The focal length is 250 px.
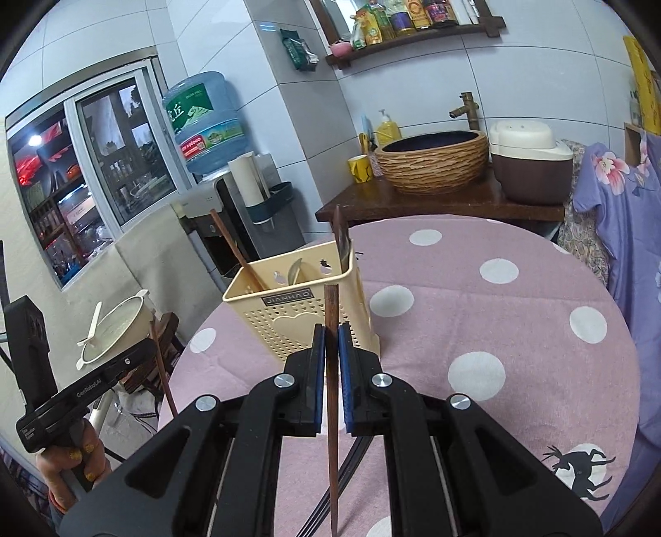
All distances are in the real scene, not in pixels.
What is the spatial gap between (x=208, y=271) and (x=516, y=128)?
1.24 m

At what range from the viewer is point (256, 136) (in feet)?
2.87

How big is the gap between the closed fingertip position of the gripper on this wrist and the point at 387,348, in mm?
217

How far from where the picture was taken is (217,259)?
3.429 feet

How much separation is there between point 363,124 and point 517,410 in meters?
1.14

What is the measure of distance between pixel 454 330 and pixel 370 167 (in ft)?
2.81

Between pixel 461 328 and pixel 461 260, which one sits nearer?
pixel 461 328

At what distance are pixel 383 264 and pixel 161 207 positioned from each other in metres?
0.93

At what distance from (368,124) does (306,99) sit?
0.32 meters

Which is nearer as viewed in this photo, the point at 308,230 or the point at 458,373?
the point at 458,373

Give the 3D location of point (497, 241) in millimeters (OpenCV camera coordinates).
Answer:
(322, -48, 418)

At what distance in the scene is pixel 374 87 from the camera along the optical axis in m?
0.89

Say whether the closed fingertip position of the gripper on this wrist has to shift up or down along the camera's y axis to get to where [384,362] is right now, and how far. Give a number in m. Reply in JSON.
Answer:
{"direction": "down", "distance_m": 0.086}

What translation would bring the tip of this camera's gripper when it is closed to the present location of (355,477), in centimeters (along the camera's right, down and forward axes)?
(2.3, 17.5, 6.0)

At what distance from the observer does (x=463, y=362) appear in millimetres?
259

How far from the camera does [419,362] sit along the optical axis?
0.933ft

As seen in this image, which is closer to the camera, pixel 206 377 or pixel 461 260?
pixel 206 377

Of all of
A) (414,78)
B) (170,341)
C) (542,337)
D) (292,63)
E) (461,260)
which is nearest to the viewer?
(542,337)

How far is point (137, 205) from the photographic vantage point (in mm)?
826

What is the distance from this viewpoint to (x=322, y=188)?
0.92 meters

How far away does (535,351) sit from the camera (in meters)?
0.22

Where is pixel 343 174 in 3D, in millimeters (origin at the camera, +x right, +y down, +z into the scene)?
(49, -382, 1006)

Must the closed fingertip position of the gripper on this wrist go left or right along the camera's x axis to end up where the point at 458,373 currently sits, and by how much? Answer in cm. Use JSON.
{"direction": "right", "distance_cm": 14.7}

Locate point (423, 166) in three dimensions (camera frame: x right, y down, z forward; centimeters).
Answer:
(24.6, -26.7, 61.2)

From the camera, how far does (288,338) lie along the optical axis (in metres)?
0.28

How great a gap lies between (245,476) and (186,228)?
3.709 feet

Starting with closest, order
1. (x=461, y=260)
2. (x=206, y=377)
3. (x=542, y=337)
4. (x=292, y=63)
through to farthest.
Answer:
1. (x=542, y=337)
2. (x=206, y=377)
3. (x=461, y=260)
4. (x=292, y=63)
